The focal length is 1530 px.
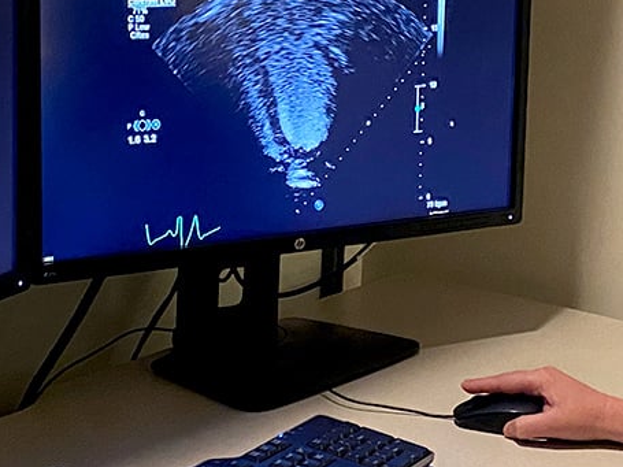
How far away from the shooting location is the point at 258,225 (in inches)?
69.0

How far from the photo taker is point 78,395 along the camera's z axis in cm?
172

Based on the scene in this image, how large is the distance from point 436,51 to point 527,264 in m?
0.48

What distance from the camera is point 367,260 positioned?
236 cm

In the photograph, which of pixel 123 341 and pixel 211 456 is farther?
pixel 123 341

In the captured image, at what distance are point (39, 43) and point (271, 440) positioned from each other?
0.46 meters

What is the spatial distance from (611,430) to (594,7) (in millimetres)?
695

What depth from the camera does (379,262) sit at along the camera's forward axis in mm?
2369

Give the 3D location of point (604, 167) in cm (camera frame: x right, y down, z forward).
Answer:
(40, -9, 211)

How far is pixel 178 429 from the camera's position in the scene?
5.31ft

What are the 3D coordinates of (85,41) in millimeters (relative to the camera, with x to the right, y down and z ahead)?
(-232, -197, 1567)

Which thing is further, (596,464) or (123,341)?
(123,341)

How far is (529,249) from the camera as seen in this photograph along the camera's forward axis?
221cm

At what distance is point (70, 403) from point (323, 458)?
0.35 metres

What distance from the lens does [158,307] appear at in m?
1.98

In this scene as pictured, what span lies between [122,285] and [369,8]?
467 mm

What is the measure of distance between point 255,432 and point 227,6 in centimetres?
46

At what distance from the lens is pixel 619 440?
1624 millimetres

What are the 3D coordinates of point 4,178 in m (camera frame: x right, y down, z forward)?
(-0.30, -0.05, 1.51)

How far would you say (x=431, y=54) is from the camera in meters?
1.85
